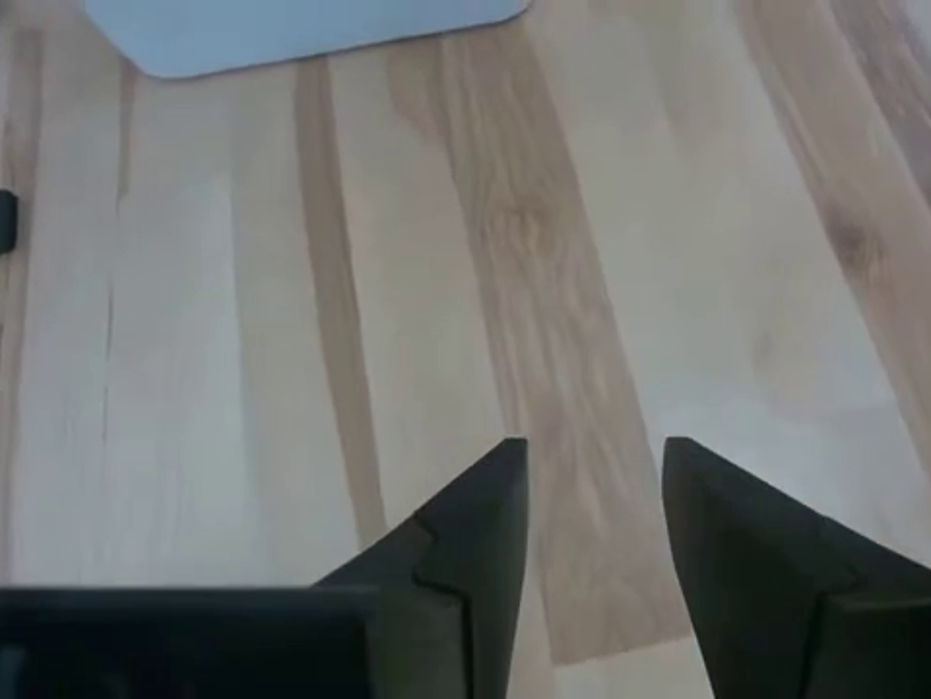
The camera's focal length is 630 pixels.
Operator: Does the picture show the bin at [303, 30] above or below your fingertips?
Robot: above
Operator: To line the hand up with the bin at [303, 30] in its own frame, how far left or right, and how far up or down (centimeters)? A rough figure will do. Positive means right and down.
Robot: (-11, -9)
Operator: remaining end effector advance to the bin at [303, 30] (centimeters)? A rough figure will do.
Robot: 18
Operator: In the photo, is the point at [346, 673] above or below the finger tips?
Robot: below
